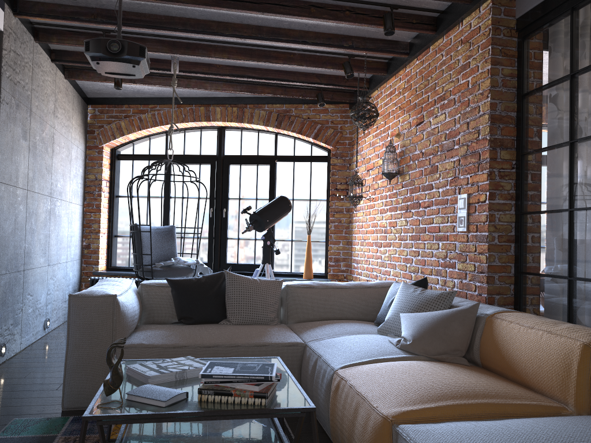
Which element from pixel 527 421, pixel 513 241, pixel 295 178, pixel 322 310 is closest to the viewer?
pixel 527 421

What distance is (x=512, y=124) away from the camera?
10.8 feet

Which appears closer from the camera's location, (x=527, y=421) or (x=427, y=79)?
(x=527, y=421)

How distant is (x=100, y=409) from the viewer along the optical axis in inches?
66.2

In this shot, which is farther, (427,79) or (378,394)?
(427,79)

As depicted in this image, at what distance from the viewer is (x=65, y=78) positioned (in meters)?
5.34

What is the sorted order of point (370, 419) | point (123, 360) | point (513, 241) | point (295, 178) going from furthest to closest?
1. point (295, 178)
2. point (513, 241)
3. point (123, 360)
4. point (370, 419)

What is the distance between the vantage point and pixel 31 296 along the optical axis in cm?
447

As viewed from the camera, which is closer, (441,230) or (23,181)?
(441,230)

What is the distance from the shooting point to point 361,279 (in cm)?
562

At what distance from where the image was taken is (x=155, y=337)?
120 inches

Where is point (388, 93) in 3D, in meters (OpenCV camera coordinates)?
(0.91, -1.29, 5.01)

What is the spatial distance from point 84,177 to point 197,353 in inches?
169

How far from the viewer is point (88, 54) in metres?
3.48

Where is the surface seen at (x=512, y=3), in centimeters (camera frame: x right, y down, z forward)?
(140, -143, 331)

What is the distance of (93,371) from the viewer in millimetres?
2846

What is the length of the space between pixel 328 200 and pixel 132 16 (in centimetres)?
320

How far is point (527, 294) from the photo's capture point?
315 centimetres

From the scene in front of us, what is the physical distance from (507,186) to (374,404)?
6.29 feet

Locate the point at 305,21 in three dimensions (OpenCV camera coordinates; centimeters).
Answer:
(8, -162, 408)

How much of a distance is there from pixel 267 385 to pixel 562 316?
1881 millimetres

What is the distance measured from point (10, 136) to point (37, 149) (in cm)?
68

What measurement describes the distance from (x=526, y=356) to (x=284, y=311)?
196 centimetres
